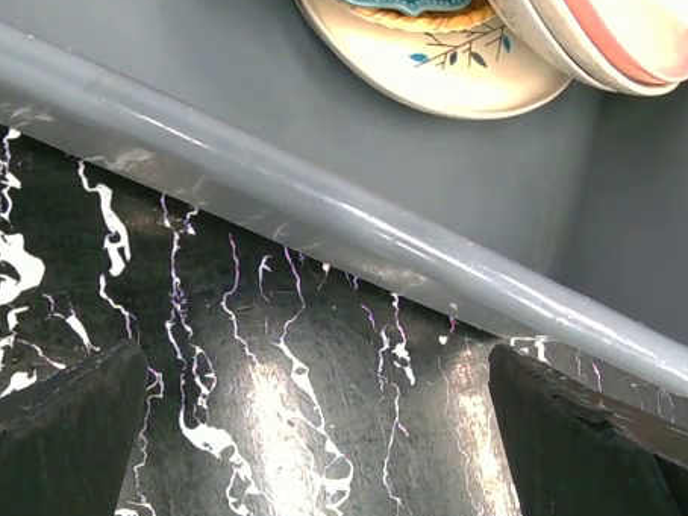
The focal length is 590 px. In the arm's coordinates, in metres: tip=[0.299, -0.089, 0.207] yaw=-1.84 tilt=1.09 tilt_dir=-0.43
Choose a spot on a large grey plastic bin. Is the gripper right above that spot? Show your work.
Large grey plastic bin: pixel (620, 226)
Spot straight below the gripper: (216, 375)
Offset right in the picture: about 0.236 m
Offset up in the picture: about 0.094 m
Picture right, in the arm's axes = (cos(yaw), sin(yaw)) = (cos(-1.84), sin(-1.84)) = (-0.266, -0.964)
Picture up, in the arm's axes = (-sin(yaw), cos(yaw)) = (0.964, -0.266)
Move = offset right * picture right + offset up * picture up = 0.236 * (-0.266, -0.964) + 0.094 * (0.964, -0.266) = (0.028, -0.253) m
New position = tip + move = (0.299, -0.089) + (0.028, -0.253) = (0.327, -0.342) m
Distance to move = sqrt(0.028^2 + (-0.253)^2) = 0.255 m
Lined up (within 0.02 m)? 0.255 >= 0.02, so no
